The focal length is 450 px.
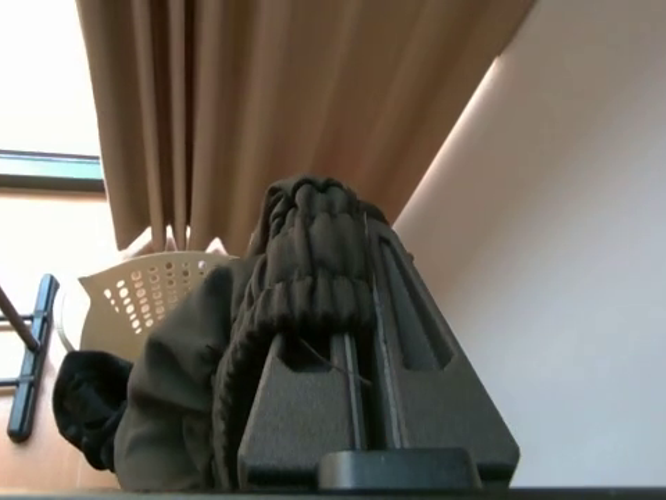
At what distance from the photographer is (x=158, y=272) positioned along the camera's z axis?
0.955 meters

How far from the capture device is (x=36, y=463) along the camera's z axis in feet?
3.181

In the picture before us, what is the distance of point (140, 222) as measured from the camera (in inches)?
45.52

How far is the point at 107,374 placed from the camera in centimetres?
76.8

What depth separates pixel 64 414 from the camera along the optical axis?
2.467ft
